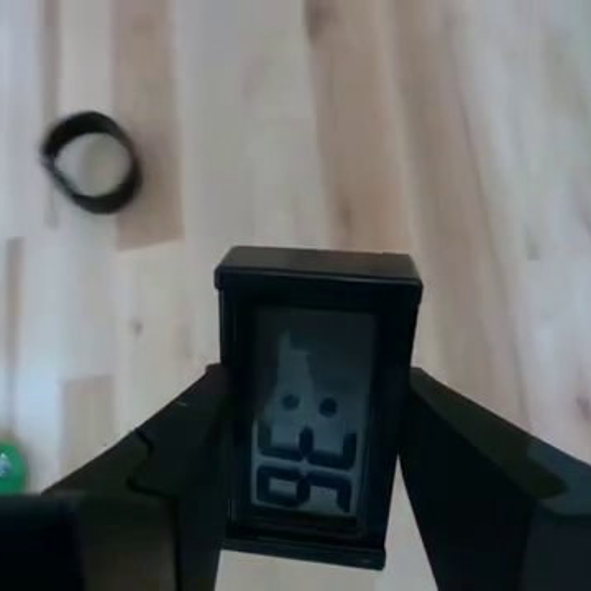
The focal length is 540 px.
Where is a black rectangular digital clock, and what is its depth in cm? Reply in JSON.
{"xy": [317, 306], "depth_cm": 9.5}
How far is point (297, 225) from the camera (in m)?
0.294
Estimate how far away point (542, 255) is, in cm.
25.0
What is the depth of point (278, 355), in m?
0.100
